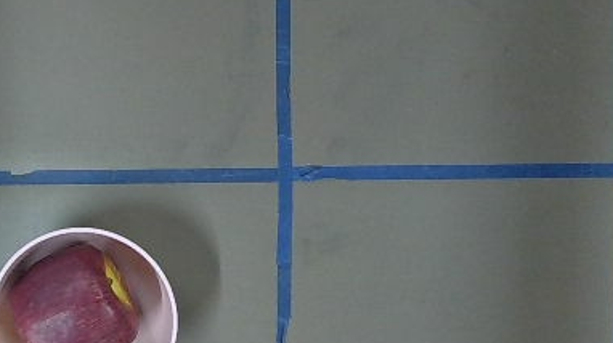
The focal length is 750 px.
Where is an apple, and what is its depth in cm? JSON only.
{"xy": [74, 310], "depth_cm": 48.6}
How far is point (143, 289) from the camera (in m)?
0.518
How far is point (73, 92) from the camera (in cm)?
51.0
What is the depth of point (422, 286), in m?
0.520
